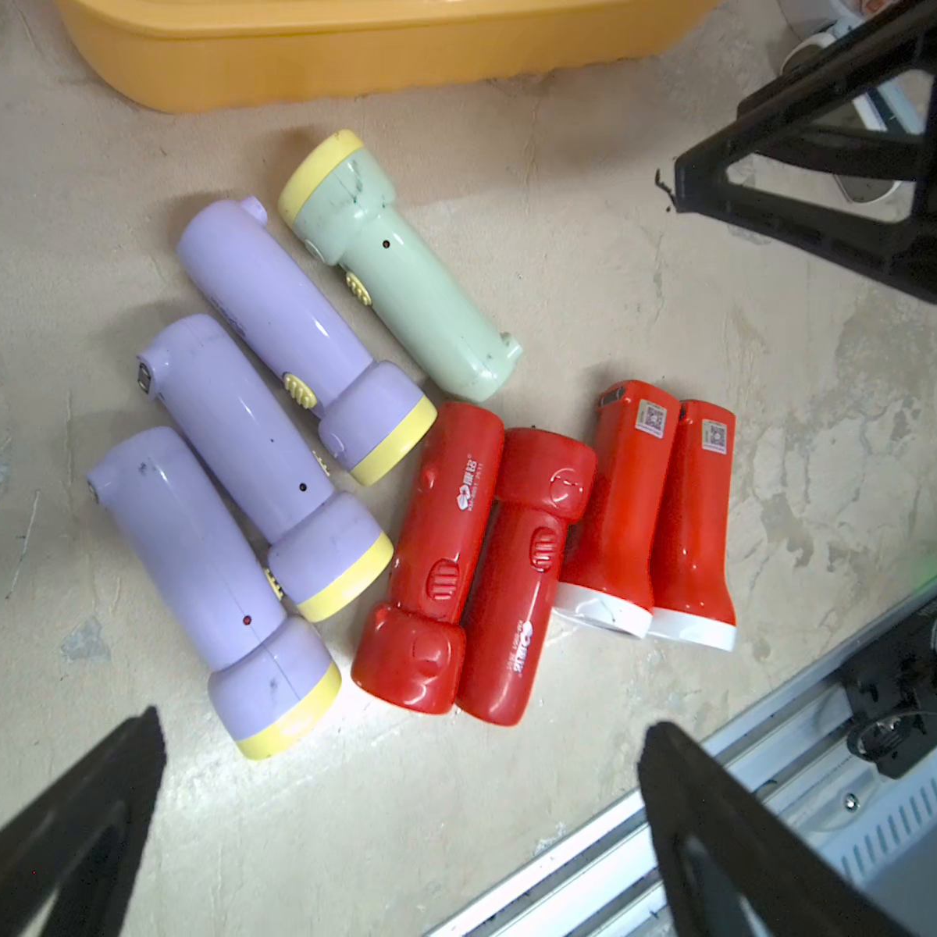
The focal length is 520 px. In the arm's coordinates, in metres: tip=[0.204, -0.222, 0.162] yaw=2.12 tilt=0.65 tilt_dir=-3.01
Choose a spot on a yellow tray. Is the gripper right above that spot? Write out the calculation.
Yellow tray: pixel (182, 53)
Spot straight below the gripper: (322, 630)
Error right in the picture ≈ -0.054 m
Error up in the picture ≈ 0.188 m
Picture right, in the arm's axes = (cos(yaw), sin(yaw)) = (cos(2.12), sin(2.12)) = (-0.522, 0.853)
Picture up, in the arm's axes = (-sin(yaw), cos(yaw)) = (-0.853, -0.522)
Move = error right × picture right + error up × picture up = -0.054 × (-0.522, 0.853) + 0.188 × (-0.853, -0.522) = (-0.132, -0.144) m
Target = tip + move = (0.204, -0.222) + (-0.132, -0.144) = (0.072, -0.366) m
Length of the move = √((-0.132)² + (-0.144)²) = 0.195 m
Lined up (within 0.02 m)? 0.195 ≥ 0.02, so no
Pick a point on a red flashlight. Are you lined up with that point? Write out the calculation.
Red flashlight: pixel (546, 473)
Spot straight below the gripper: (322, 630)
Error right in the picture ≈ 0.094 m
Error up in the picture ≈ 0.058 m
Picture right, in the arm's axes = (cos(yaw), sin(yaw)) = (cos(2.12), sin(2.12)) = (-0.522, 0.853)
Picture up, in the arm's axes = (-sin(yaw), cos(yaw)) = (-0.853, -0.522)
Move = error right × picture right + error up × picture up = 0.094 × (-0.522, 0.853) + 0.058 × (-0.853, -0.522) = (-0.099, 0.050) m
Target = tip + move = (0.204, -0.222) + (-0.099, 0.050) = (0.105, -0.172) m
Length of the move = √((-0.099)² + 0.050²) = 0.111 m
Lined up (within 0.02 m)? 0.111 ≥ 0.02, so no
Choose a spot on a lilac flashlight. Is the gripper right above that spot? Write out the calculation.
Lilac flashlight: pixel (364, 398)
Spot straight below the gripper: (322, 630)
Error right in the picture ≈ 0.014 m
Error up in the picture ≈ 0.085 m
Picture right, in the arm's axes = (cos(yaw), sin(yaw)) = (cos(2.12), sin(2.12)) = (-0.522, 0.853)
Picture up, in the arm's axes = (-sin(yaw), cos(yaw)) = (-0.853, -0.522)
Move = error right × picture right + error up × picture up = 0.014 × (-0.522, 0.853) + 0.085 × (-0.853, -0.522) = (-0.080, -0.032) m
Target = tip + move = (0.204, -0.222) + (-0.080, -0.032) = (0.124, -0.254) m
Length of the move = √((-0.080)² + (-0.032)²) = 0.086 m
Lined up (within 0.02 m)? 0.086 ≥ 0.02, so no
